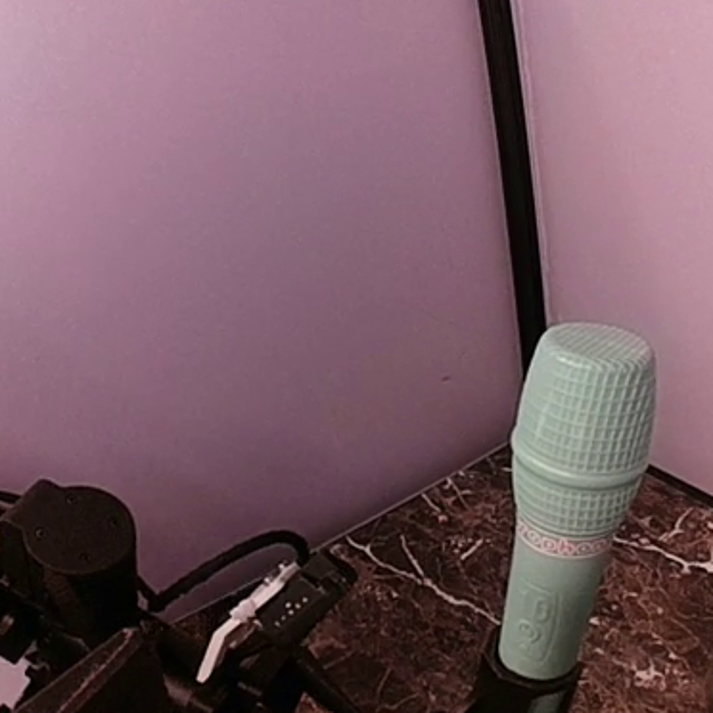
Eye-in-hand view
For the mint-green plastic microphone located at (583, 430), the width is 1.5 in.
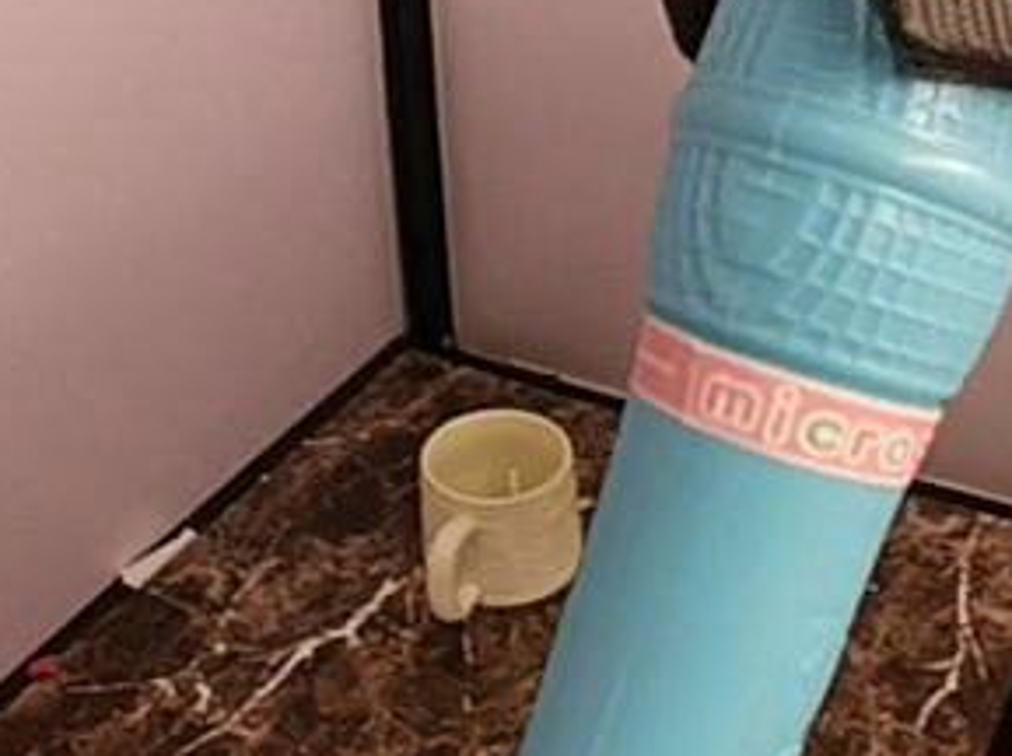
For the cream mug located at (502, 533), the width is 3.7 in.
